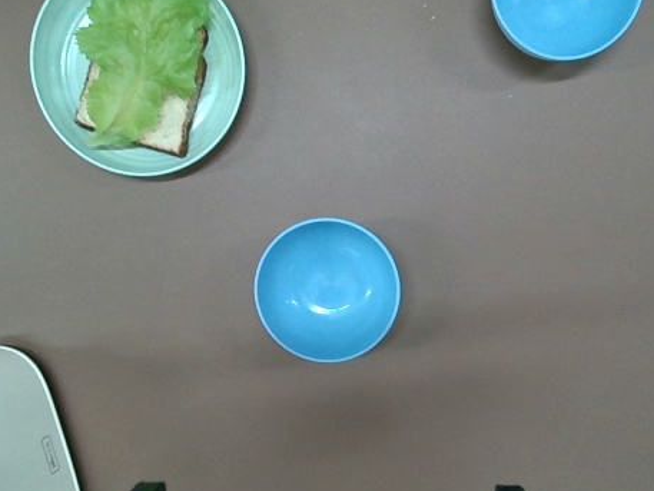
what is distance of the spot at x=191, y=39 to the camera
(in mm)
536 mm

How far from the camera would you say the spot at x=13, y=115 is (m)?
0.586 m

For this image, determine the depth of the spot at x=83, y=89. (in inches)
22.1 in

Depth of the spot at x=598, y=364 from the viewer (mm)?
550 mm

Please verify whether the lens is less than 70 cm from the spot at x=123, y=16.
yes

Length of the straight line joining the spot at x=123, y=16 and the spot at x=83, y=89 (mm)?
79 mm

